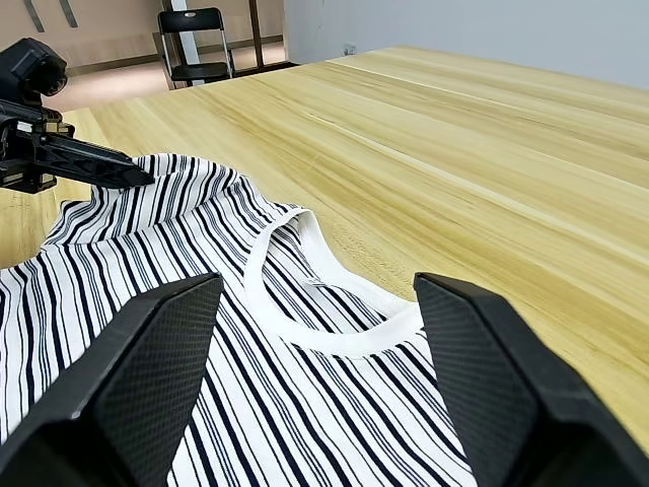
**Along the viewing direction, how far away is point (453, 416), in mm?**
approximately 79 millimetres

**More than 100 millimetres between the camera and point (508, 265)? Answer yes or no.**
yes

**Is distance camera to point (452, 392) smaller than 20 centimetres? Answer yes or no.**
yes

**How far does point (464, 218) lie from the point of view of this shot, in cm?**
approximately 29.6 centimetres

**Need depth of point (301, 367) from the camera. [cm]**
approximately 18.4 centimetres

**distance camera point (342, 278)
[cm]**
approximately 23.5 centimetres

